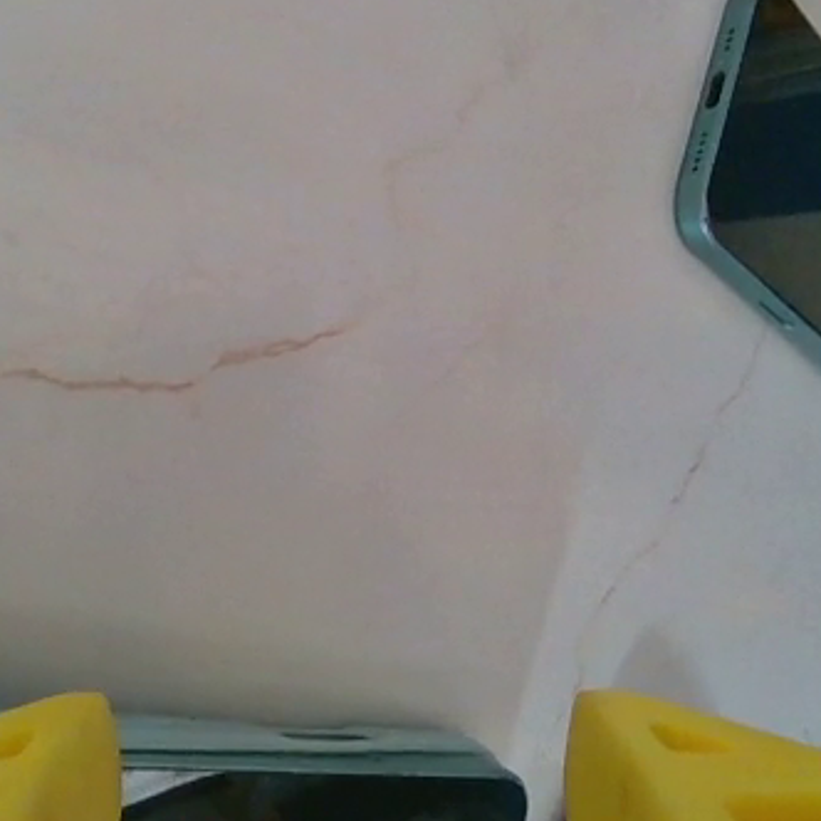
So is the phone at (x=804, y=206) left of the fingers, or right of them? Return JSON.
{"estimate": "right"}

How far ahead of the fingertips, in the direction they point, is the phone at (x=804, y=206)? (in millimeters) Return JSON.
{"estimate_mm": 179}

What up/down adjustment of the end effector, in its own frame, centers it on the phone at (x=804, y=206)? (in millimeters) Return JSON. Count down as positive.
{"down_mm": -3}

